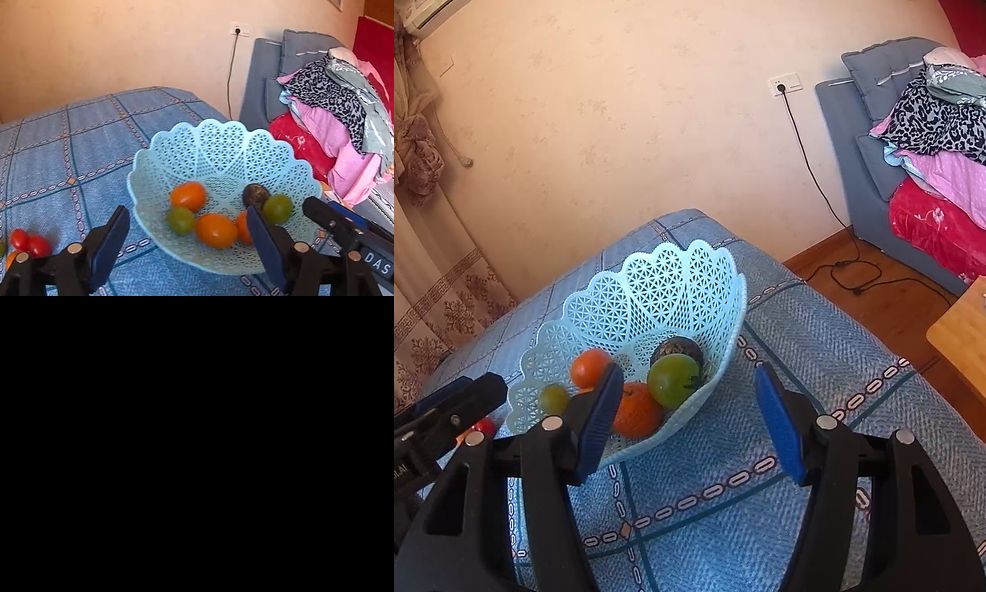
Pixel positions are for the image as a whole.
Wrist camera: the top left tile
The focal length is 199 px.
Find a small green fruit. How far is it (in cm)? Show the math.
Location: (181, 220)
Endpoints: (166, 219), (195, 223)
Size in pixels = √((195 - 166)² + (223 - 219)²) = 29 px
Actual size ≈ 2.8 cm
Depth = focal length × actual size / size in pixels = 199 × 2.8 / 29 = 19.2 cm
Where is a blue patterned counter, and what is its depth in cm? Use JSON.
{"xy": [44, 162], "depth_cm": 26.0}
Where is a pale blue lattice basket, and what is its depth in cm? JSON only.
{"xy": [222, 149], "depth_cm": 28.8}
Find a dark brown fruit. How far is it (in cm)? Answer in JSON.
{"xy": [256, 194], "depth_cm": 21.9}
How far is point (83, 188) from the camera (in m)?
0.239
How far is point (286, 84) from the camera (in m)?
1.203
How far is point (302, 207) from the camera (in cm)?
15.0
